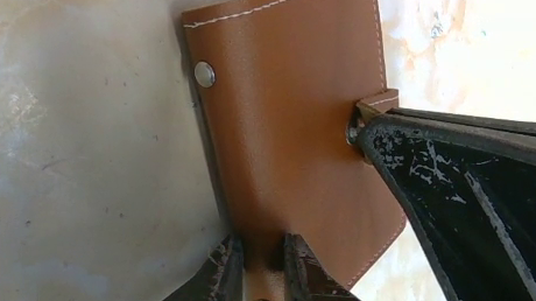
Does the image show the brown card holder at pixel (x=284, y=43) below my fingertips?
nope
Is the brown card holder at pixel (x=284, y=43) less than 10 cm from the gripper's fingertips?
yep
